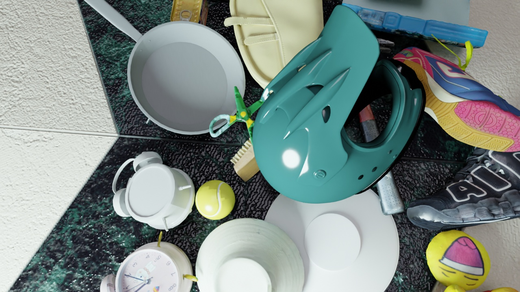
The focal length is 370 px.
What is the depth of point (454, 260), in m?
0.572
